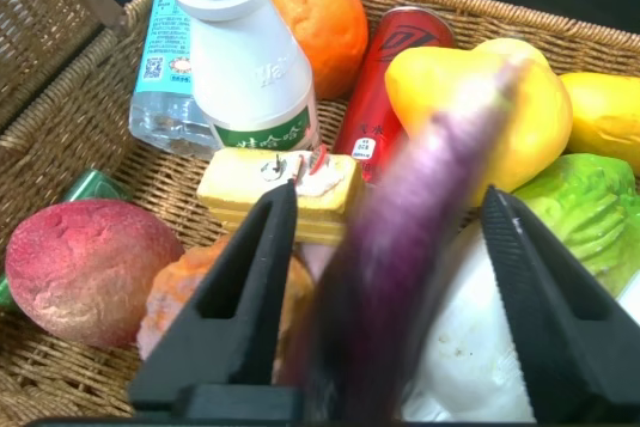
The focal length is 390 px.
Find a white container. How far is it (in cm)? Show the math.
Location: (251, 69)
Opposite edges: (193, 81), (307, 61)
Size in the image = sqrt((307 - 193)^2 + (81 - 61)^2) = 116 px
Real size: about 4.6 cm
Distance from the camera = focal length * real size / size in the image = 390 * 4.6 / 116 = 15.5 cm
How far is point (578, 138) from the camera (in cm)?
23.6
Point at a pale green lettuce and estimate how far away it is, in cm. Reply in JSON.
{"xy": [581, 197], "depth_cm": 16.7}
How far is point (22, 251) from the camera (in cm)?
15.8
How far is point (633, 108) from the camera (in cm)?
22.2
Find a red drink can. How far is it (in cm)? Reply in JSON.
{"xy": [412, 28], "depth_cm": 24.2}
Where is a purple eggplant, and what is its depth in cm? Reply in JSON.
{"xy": [364, 327], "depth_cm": 14.2}
